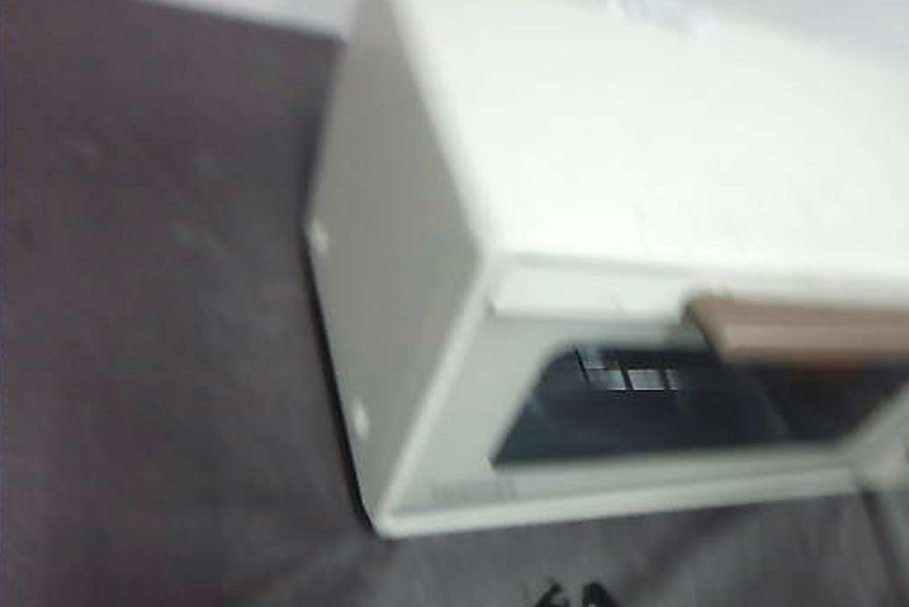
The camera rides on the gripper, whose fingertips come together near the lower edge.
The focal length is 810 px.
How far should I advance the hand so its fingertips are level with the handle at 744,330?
About 15.6 centimetres.
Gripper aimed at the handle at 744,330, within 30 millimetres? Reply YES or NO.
NO
